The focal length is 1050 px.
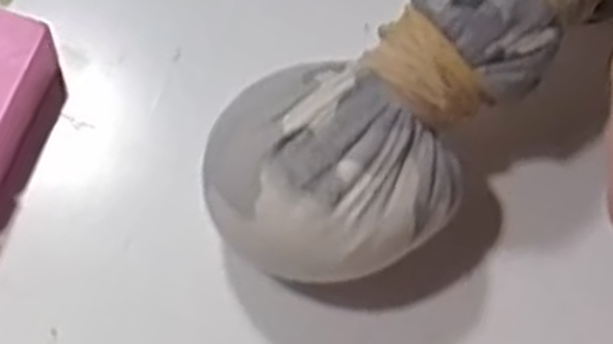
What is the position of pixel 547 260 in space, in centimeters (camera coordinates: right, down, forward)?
(5.9, 2.2, 26.3)

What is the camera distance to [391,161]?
0.237 meters

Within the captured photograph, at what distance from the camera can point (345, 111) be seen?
23.7cm

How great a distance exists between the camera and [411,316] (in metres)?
0.258

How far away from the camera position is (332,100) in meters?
0.240

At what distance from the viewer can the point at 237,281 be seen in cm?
25.7

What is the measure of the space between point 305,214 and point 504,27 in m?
0.062

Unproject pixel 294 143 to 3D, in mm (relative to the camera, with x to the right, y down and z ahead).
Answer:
(-3, -7, 237)

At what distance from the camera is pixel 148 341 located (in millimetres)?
252

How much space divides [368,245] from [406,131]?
27mm

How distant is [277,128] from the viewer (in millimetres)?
240

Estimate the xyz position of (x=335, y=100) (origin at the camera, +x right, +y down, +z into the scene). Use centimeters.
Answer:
(0.7, -1.6, 24.0)

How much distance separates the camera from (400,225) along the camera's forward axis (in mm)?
236

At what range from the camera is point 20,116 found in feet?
0.859
